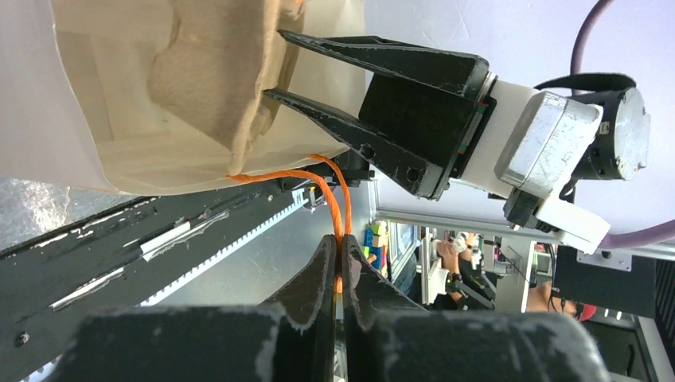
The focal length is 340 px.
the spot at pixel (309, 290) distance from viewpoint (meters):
0.082
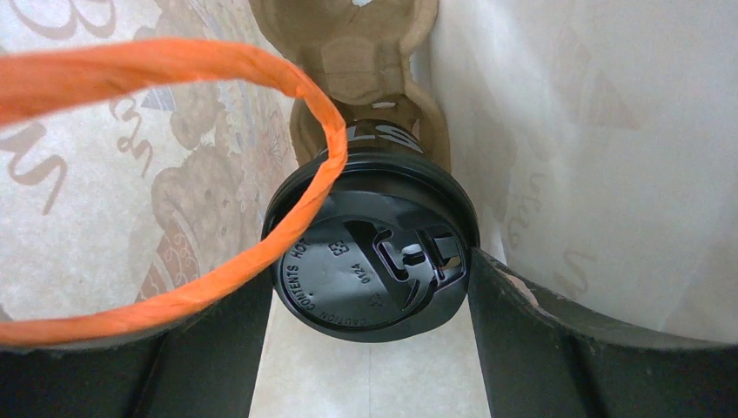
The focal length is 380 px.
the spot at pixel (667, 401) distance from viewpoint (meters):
0.051
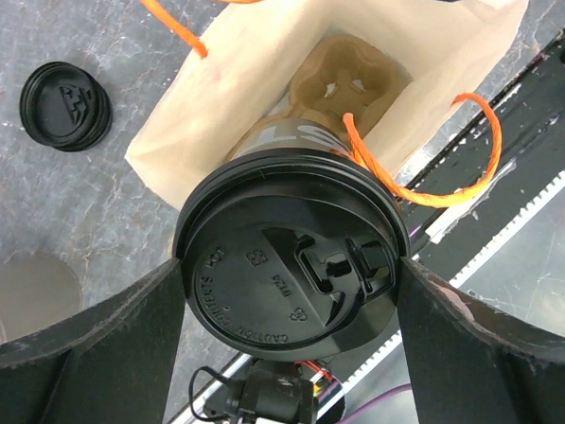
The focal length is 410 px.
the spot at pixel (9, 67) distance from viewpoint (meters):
0.496
